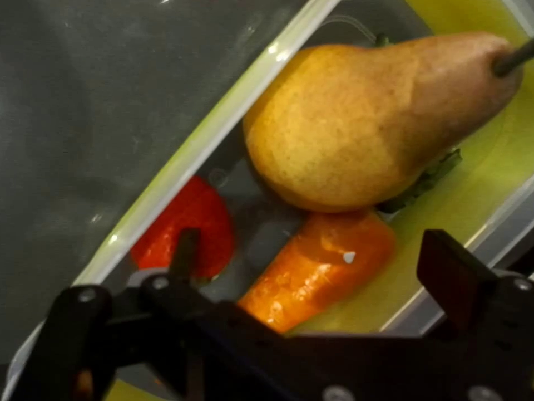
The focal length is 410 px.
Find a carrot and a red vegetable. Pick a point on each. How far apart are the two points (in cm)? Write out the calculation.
Carrot: pixel (337, 252), depth ≈ 16.8 cm
Red vegetable: pixel (196, 210), depth ≈ 17.2 cm
Difference in the image plane ≈ 6.1 cm
Depth difference = 17.2 − 16.8 = 0.4 cm
Straight-line distance = √(difference in the image plane² + depth difference²) = √(6.1² + 0.4²) = 6.1 cm
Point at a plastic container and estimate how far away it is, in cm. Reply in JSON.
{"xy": [527, 153], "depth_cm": 15.9}
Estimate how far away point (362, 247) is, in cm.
16.7
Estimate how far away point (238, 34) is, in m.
0.180
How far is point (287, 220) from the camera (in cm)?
20.9
